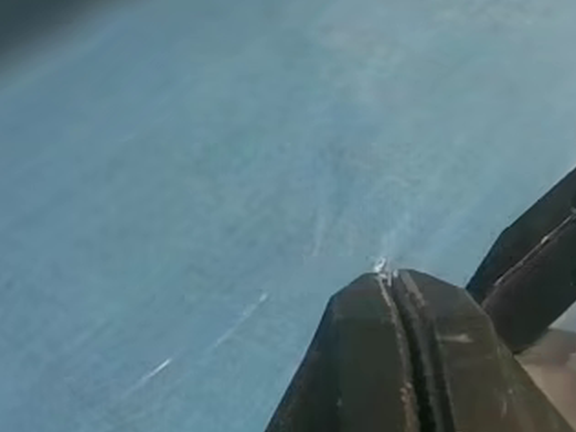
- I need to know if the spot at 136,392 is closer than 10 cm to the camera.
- no
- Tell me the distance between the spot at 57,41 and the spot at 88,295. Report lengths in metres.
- Around 0.205 m.
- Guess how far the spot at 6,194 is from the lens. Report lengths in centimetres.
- 30.0 cm or so.
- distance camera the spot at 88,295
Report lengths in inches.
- The depth is 9.8 in.
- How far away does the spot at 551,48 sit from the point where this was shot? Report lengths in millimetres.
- Maybe 331 mm.
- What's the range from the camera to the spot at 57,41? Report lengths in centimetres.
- The spot at 57,41 sits about 40.2 cm away.
